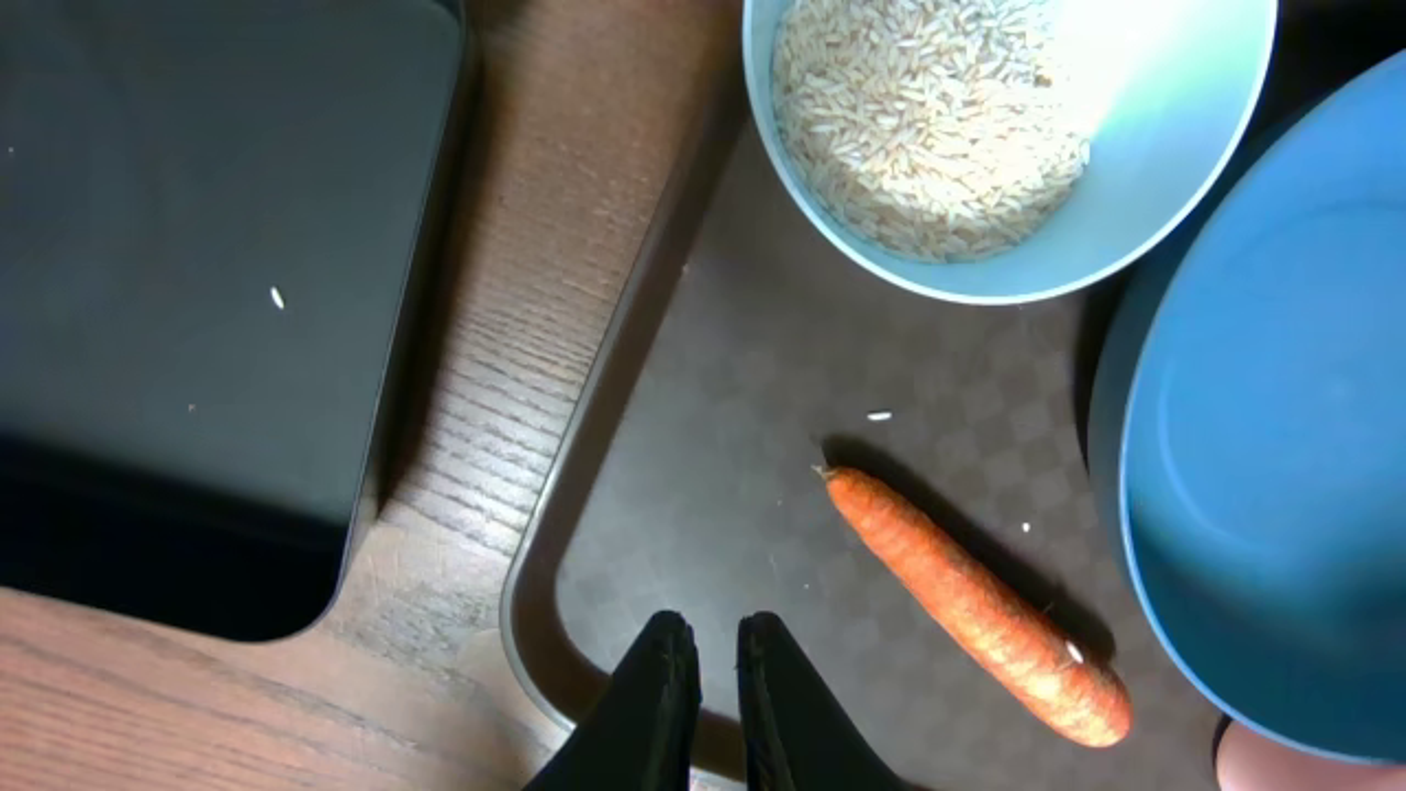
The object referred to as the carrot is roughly 4.9 in long.
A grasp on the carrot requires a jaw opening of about 0.9 in.
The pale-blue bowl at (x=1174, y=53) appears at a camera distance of 6.9 in.
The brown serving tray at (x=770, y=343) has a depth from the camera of 8.5 in.
